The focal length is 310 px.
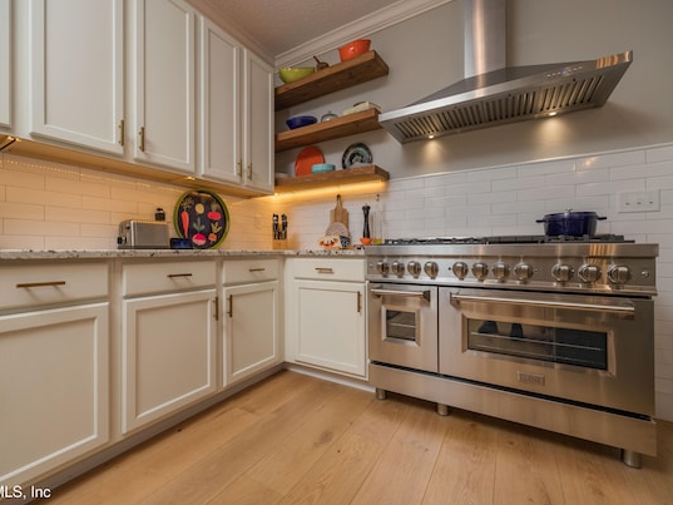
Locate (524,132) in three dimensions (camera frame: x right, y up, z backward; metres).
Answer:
(1.13, 0.74, -1.98)

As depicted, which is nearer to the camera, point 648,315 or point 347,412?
point 648,315

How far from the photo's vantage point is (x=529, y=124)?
6.45 feet

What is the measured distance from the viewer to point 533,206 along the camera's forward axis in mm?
1936

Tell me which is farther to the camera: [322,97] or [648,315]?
[322,97]

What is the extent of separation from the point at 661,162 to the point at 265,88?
243 centimetres

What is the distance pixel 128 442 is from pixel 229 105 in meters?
1.98

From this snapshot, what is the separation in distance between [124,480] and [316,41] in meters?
3.05

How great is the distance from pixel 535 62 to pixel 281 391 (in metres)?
2.53

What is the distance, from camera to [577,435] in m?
1.40

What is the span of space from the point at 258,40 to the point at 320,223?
1.61 metres

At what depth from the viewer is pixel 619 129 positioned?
1777 mm

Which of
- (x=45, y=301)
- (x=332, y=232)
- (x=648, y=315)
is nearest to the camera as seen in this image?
(x=45, y=301)

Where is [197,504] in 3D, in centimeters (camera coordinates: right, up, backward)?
(-49, -87, -105)

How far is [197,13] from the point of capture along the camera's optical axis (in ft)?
5.83

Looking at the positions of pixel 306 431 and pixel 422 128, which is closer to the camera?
pixel 306 431

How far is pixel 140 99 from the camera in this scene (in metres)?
1.50

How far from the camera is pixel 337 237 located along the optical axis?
92.7 inches

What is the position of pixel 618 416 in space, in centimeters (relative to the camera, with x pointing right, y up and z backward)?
(111, -65, -134)

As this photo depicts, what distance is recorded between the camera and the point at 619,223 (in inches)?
69.6

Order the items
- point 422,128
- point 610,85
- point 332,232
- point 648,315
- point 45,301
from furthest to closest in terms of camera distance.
point 332,232 > point 422,128 > point 610,85 > point 648,315 > point 45,301

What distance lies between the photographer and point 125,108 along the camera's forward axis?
1.46m

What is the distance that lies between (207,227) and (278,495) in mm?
1697
